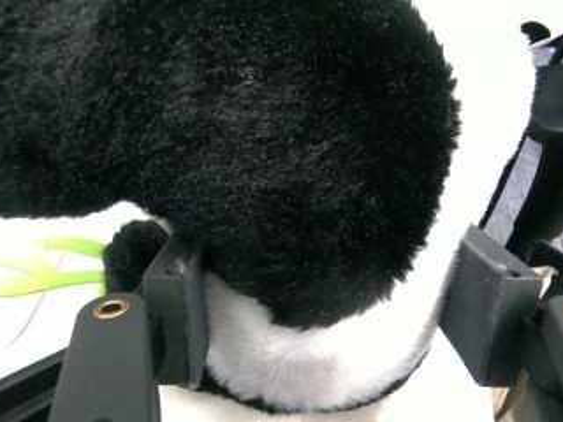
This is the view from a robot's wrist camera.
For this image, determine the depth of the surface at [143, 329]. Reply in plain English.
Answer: 6.4cm from the camera.
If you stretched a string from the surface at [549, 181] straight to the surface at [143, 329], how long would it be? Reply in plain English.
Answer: Roughly 51.4cm.
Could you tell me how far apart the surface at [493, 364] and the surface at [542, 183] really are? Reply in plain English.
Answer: 47.2cm
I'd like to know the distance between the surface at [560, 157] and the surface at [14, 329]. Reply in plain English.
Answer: The distance is about 51.8cm.
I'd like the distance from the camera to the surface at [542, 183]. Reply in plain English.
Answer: 45.4cm.
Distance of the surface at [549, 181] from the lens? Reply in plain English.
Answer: Its depth is about 44.4cm.
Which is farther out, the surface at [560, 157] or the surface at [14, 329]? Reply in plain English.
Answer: Farther: the surface at [560, 157]
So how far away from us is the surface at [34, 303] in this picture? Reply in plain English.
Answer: Depth: 26.2cm.
